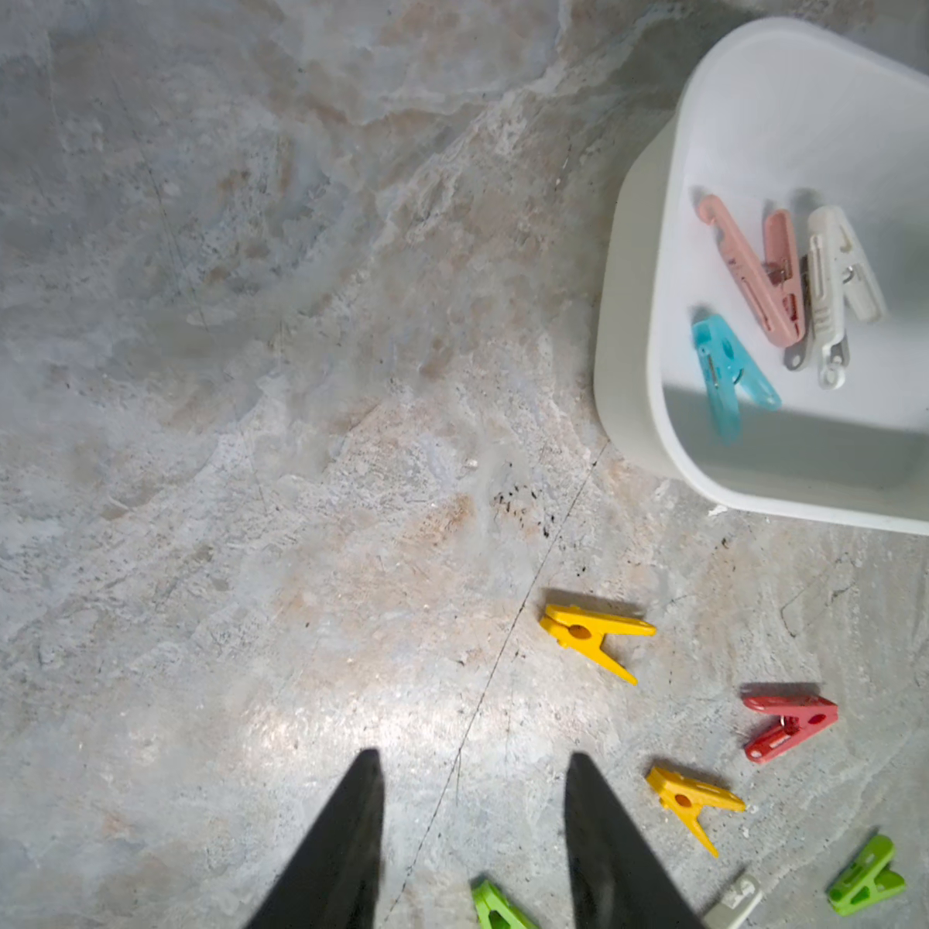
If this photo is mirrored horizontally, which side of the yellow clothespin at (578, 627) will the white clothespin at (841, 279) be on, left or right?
Left.
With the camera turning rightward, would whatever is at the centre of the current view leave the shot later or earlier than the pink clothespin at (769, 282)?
Earlier.
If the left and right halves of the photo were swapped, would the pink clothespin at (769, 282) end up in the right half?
No.
